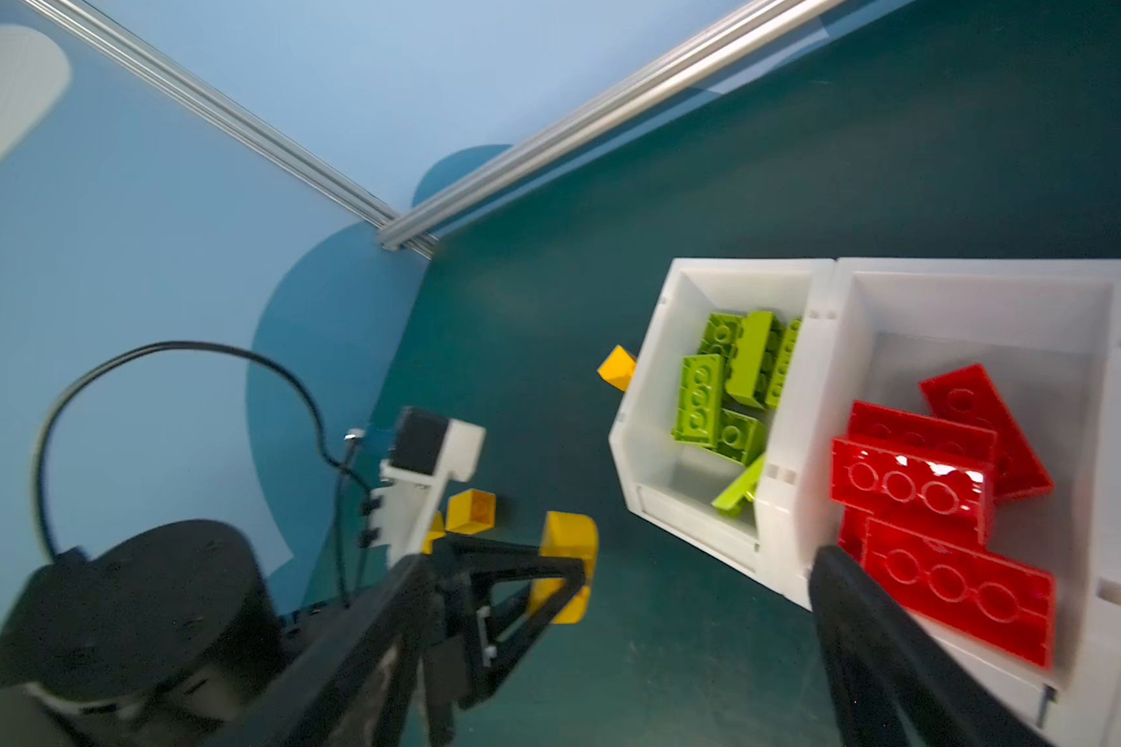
Operator: Is the red lego seen at 986,595 skinnier than 2 centimetres? (Y/N)
Robot: N
Operator: Destination is the red lego seen at 986,595. Moving the yellow brick seen at 472,508 there: closer to the camera or farther from the camera?
Robot: closer
Operator: Which lateral direction should the red lego seen at 986,595 be displaced in so that it is horizontally centred in the frame, the camera remaining stationary?
Robot: left
Operator: Given that the yellow brick seen at 472,508 won't move, must the red lego seen at 986,595 go left or right to reach it?
Robot: left
